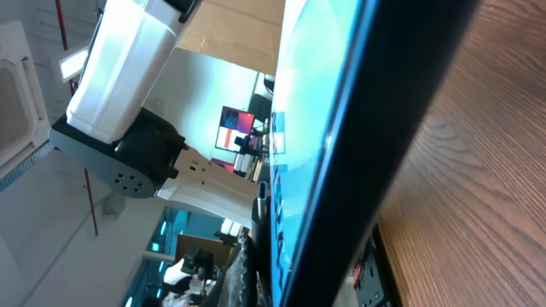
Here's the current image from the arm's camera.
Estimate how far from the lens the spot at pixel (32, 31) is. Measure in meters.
approximately 3.06 m

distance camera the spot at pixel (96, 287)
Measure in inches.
approximately 164 in

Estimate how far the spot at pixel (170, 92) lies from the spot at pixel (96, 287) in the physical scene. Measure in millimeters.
approximately 3183 mm

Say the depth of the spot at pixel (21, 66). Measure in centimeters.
approximately 268 cm

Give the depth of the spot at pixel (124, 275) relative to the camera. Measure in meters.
approximately 4.45 m

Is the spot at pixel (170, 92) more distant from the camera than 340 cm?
yep

